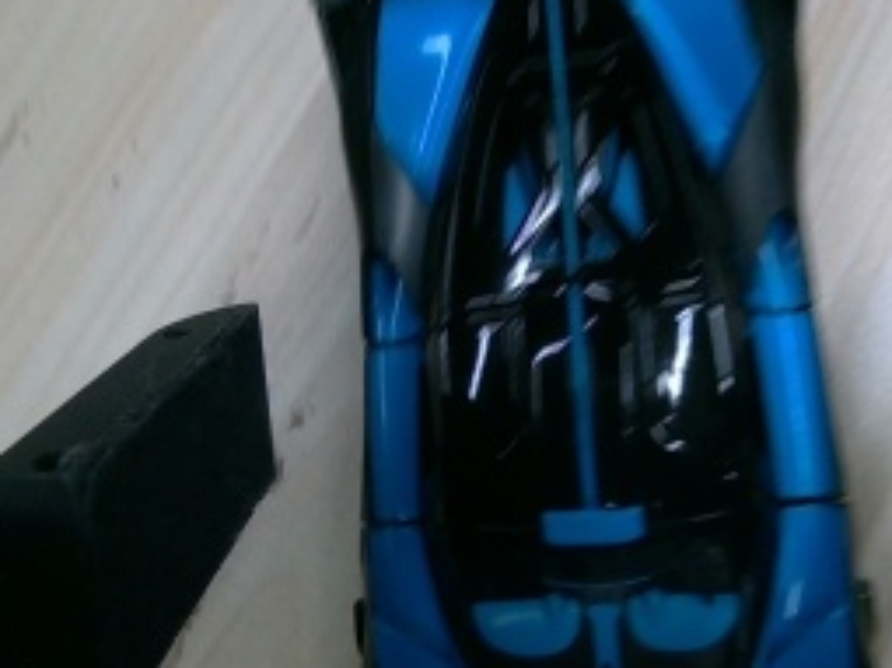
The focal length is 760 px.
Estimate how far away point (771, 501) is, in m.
0.10
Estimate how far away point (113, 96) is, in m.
0.15
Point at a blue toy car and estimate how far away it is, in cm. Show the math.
Position in the image: (606, 515)
Edges: (364, 311), (803, 279)
Size in the image = sqrt((803 - 364)**2 + (311 - 279)**2) = 440 px
Physical size ~ 6.1 cm
Depth = focal length * physical size / size in the image = 760 * 6.1 / 440 = 10.5 cm
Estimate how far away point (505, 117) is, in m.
0.11
